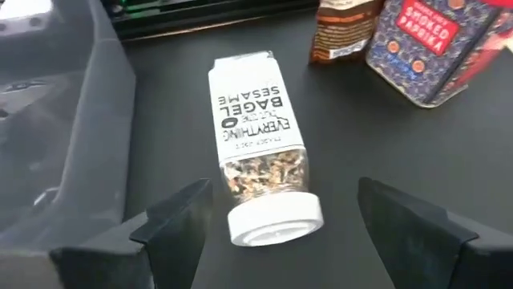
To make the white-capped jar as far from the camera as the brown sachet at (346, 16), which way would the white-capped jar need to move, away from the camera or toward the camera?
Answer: away from the camera
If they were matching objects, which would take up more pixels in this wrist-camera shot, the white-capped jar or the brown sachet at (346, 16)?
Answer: the white-capped jar
